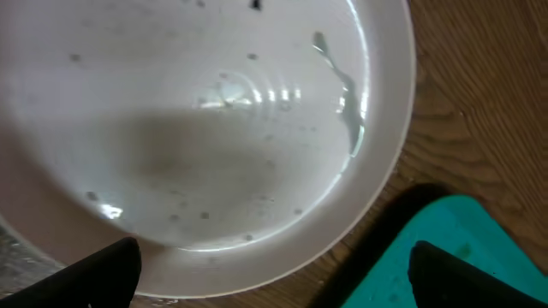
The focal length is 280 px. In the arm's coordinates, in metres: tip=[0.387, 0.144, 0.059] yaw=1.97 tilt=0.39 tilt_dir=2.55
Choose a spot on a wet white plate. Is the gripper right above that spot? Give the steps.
Wet white plate: pixel (214, 128)
Spot straight below the gripper: (235, 187)
Gap right in the image ~ -0.010 m
Gap up in the image ~ 0.033 m
Image right, in the arm's axes = (cos(yaw), sin(yaw)) = (cos(1.97), sin(1.97)) = (-0.389, 0.921)
Image up, in the arm's axes = (-sin(yaw), cos(yaw)) = (-0.921, -0.389)
Move = gap right * image right + gap up * image up = -0.010 * (-0.389, 0.921) + 0.033 * (-0.921, -0.389) = (-0.027, -0.022) m
Goal = tip + move = (0.387, 0.144) + (-0.027, -0.022) = (0.360, 0.122) m
Length of the move = sqrt((-0.027)**2 + (-0.022)**2) = 0.035 m
Lined up (within 0.02 m)? 0.035 >= 0.02, so no
